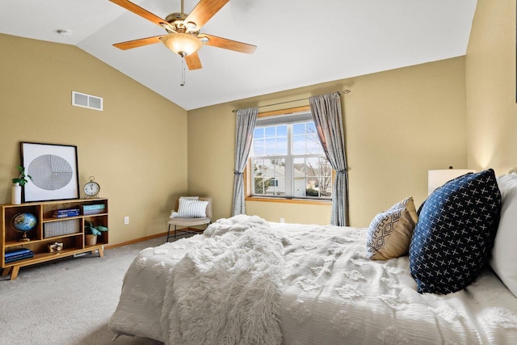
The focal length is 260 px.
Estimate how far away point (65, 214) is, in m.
3.26
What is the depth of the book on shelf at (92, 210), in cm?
353.4
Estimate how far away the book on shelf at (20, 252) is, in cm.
291.0
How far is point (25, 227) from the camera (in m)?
2.96
